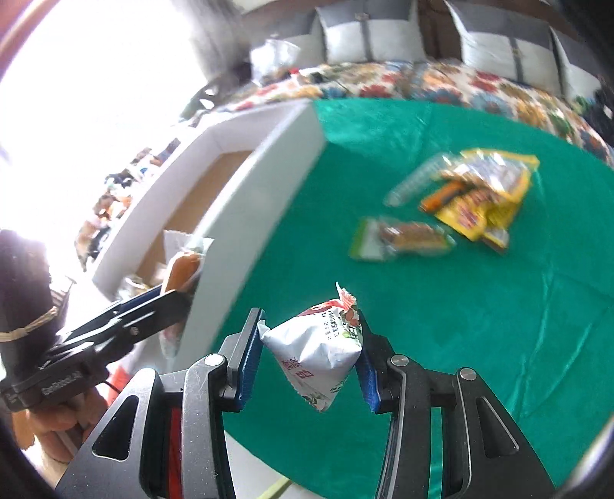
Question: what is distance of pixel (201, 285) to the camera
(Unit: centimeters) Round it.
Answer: 25 centimeters.

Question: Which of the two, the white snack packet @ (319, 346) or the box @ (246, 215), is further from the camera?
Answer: The box.

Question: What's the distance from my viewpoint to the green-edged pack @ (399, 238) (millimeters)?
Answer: 246 millimeters.

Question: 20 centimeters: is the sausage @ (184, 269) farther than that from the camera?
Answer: No.

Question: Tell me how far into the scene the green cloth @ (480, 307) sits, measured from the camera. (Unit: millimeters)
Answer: 190 millimeters.

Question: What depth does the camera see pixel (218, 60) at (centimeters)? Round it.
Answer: 123 centimeters.

